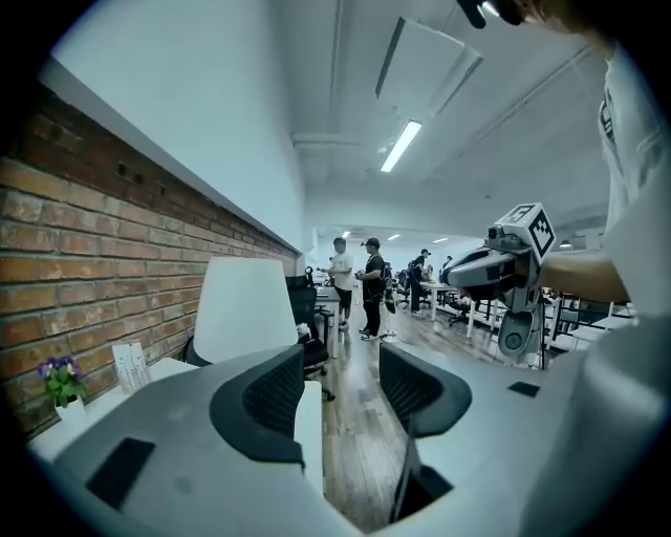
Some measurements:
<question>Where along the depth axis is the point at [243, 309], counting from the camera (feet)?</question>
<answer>0.8 ft</answer>
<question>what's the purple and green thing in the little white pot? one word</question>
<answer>Flowers</answer>
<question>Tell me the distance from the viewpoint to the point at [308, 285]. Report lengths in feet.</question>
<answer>5.8 ft</answer>
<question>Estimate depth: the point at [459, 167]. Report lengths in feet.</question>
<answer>7.9 ft</answer>
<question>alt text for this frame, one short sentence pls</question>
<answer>Fisheye wrist-camera view of an open office with a few people standing in the background.</answer>
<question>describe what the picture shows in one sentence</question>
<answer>A gripper-mounted camera looks across a bright workspace with a brick wall on the left, white desks and chairs, people standing further back, and someone on the right holding a device with black-and-white square markers.</answer>
